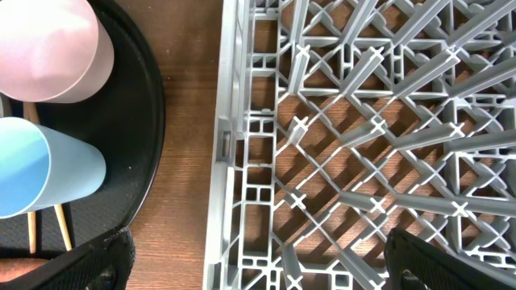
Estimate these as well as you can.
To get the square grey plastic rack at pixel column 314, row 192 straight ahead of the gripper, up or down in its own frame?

Down.

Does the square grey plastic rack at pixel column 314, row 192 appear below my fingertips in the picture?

No.

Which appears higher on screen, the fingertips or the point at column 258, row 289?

The fingertips.

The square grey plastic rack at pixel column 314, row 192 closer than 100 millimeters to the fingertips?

No.

